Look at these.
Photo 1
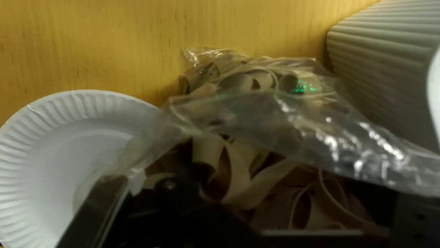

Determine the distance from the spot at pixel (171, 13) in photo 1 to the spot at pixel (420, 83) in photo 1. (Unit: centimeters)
20
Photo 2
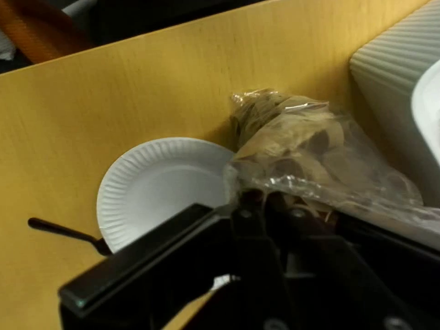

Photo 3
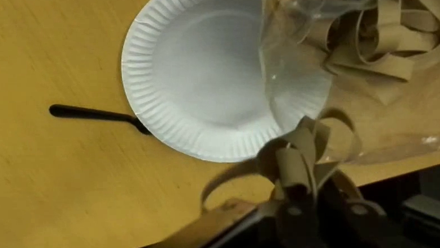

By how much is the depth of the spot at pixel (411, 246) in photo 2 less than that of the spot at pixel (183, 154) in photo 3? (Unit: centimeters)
42
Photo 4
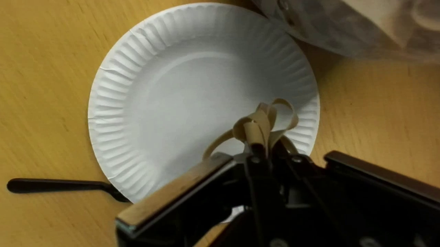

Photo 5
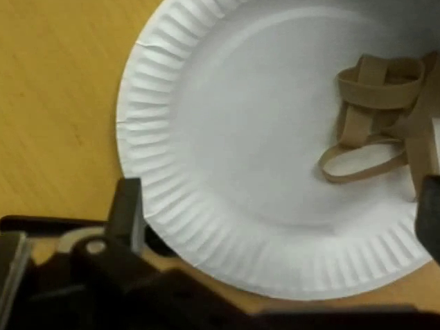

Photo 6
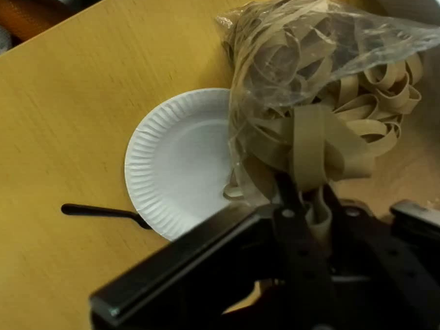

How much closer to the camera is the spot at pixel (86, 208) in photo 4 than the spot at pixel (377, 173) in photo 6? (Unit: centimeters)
15
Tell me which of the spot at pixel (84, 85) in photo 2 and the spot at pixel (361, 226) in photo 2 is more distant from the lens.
spot at pixel (84, 85) in photo 2
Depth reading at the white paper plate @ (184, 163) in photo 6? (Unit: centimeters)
45
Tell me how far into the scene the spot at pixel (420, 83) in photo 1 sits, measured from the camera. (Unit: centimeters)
15
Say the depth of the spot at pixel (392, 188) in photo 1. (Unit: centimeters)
13
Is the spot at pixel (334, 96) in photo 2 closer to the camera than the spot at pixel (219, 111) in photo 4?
No.
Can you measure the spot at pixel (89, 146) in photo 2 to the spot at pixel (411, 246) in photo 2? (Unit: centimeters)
37
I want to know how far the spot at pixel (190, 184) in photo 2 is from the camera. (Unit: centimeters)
42
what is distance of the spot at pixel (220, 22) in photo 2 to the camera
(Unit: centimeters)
35
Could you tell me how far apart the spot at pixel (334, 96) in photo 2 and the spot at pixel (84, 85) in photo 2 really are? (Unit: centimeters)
28
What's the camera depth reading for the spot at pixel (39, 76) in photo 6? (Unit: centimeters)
41
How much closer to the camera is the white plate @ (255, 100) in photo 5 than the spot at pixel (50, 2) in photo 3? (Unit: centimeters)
12
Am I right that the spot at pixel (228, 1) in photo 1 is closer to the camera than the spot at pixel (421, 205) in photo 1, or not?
No.
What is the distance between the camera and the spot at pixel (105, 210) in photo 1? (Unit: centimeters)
10
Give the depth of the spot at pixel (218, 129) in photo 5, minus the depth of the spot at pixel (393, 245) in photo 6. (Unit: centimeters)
21
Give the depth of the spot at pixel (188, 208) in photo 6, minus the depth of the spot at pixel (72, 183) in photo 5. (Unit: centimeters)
14
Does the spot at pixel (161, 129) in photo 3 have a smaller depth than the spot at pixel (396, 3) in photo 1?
No.
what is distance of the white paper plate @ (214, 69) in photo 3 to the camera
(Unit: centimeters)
46
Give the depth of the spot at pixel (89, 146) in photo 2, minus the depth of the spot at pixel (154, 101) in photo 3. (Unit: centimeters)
-7
